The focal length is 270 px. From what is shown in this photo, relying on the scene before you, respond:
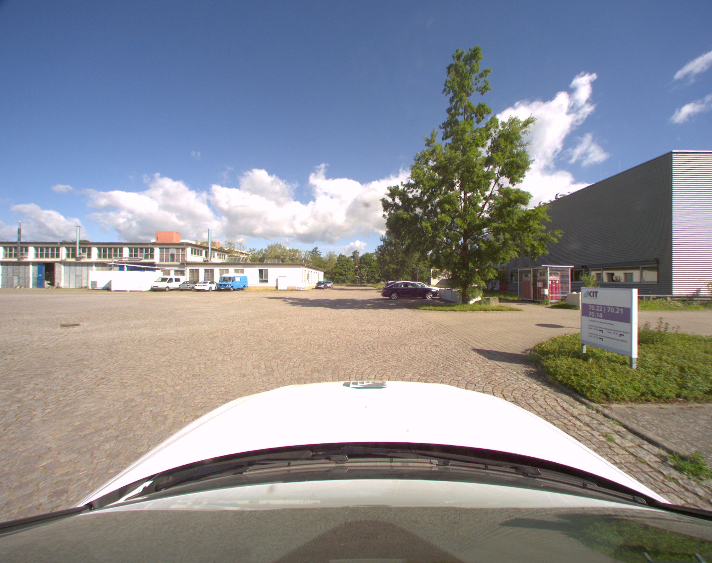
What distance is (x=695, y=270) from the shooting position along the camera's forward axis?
15.0 metres

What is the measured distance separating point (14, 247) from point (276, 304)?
55785mm

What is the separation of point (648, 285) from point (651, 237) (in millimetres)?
2927

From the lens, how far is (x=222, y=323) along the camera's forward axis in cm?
946

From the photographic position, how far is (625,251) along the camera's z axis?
1785 cm

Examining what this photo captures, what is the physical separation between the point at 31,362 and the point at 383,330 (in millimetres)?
7824

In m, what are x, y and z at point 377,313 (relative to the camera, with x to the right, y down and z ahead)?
(0.80, 1.57, 12.64)

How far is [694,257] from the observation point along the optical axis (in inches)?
595

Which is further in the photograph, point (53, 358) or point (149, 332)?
point (149, 332)

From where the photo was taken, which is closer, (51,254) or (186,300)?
(186,300)

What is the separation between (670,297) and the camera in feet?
46.6

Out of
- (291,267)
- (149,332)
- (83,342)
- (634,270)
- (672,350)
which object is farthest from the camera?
(291,267)

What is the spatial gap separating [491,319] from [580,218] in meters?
18.4

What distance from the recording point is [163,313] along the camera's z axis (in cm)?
1254

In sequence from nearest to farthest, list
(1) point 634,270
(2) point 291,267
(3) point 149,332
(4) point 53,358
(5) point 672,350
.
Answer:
(5) point 672,350 → (4) point 53,358 → (3) point 149,332 → (1) point 634,270 → (2) point 291,267

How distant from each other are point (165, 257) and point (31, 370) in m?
46.2

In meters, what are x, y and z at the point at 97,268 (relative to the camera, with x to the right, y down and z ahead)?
(-42.47, -1.85, 42.87)

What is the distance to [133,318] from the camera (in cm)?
1119

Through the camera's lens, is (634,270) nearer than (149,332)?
No

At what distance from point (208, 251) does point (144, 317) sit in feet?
138

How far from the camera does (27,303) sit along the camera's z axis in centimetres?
1758

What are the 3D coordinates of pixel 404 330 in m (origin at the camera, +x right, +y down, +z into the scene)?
(1.34, 1.54, 8.17)

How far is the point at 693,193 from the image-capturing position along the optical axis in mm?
15172
